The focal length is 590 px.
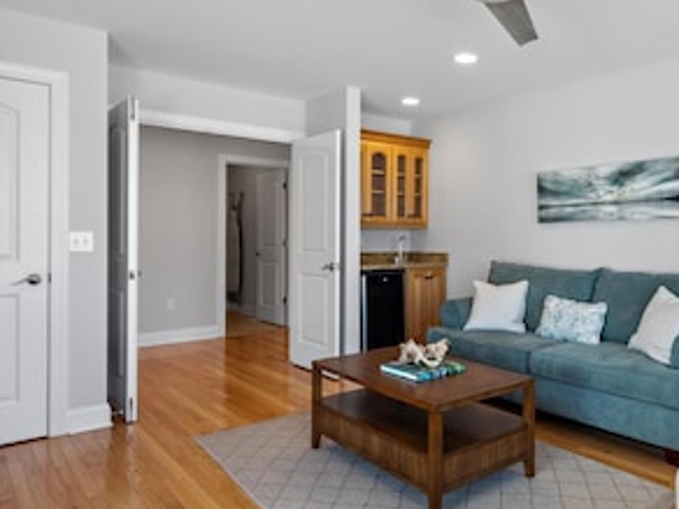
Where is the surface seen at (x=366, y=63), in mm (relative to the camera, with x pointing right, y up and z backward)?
(224, 1307, -4013)

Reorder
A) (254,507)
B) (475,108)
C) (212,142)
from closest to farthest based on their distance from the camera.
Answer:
(254,507)
(475,108)
(212,142)

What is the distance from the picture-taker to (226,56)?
4057mm

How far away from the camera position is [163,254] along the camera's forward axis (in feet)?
21.8

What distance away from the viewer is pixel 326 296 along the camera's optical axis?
4752mm

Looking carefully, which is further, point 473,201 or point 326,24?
point 473,201

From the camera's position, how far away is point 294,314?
204 inches

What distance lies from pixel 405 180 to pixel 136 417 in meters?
2.96

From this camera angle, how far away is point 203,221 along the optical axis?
22.5 ft

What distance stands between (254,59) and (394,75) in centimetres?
96

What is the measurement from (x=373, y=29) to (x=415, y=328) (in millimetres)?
2765

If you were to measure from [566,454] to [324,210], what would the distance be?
266cm

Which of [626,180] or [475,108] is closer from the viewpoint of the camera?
[626,180]

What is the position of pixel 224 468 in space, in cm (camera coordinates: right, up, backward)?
(-50, -102, -302)

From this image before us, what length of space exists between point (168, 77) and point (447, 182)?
2471mm

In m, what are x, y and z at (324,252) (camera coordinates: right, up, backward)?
(-0.06, 0.03, -4.81)

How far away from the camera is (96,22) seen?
3.57 meters

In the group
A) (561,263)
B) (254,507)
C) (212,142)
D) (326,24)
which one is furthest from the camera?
(212,142)

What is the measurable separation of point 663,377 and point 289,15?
2.69m

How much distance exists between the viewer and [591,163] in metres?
4.00

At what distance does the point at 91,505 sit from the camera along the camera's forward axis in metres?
2.73

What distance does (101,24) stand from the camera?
11.8 ft

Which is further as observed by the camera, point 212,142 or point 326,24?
point 212,142
